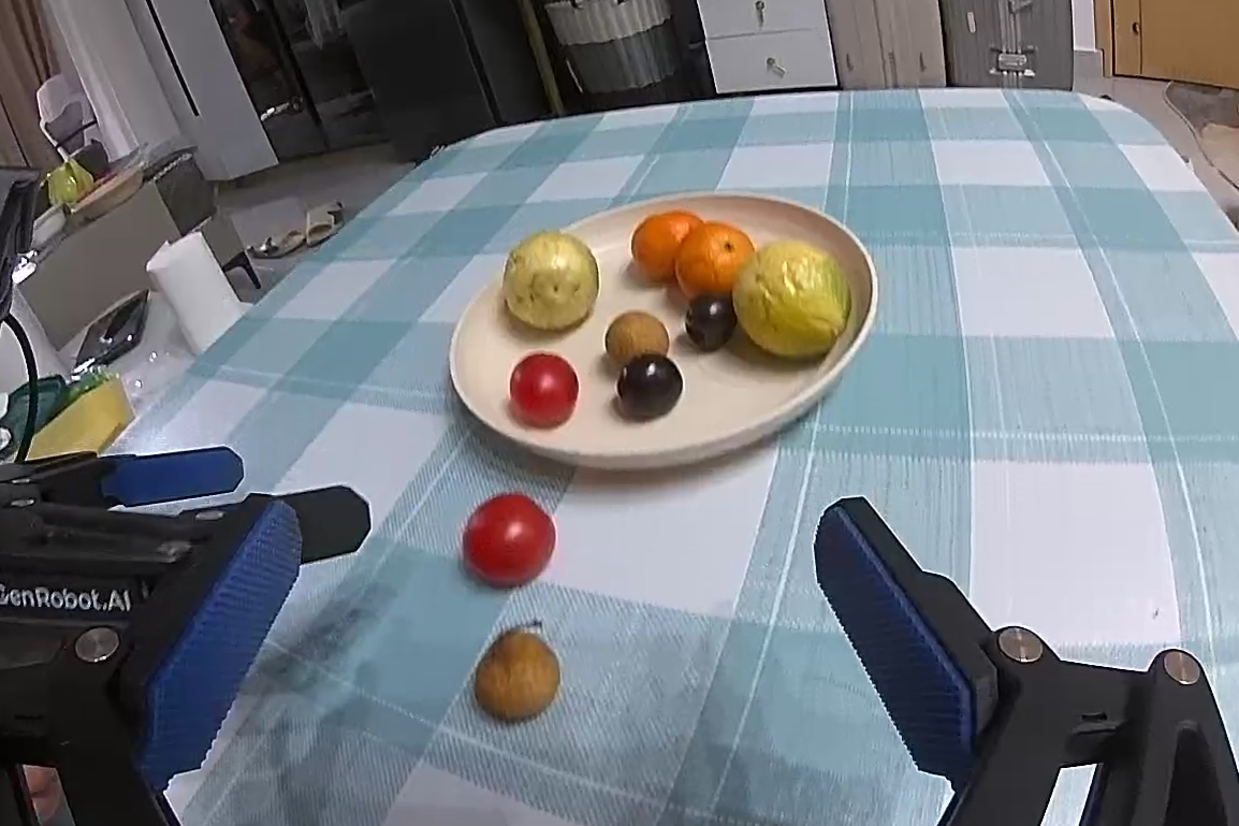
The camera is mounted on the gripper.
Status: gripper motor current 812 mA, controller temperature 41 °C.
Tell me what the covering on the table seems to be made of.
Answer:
Woven fabric
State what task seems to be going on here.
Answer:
The gripper seems to be moving small fruits between the table and the plate.
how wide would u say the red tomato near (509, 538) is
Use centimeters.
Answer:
Approximately 3.4 cm
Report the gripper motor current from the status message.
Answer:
The gripper motor current is 812 mA.
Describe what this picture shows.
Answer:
A gripper with blue-padded jaws is held over a table with a teal and white checked cloth, where a cream plate holds assorted round fruits and two more small round items lie in front of it.
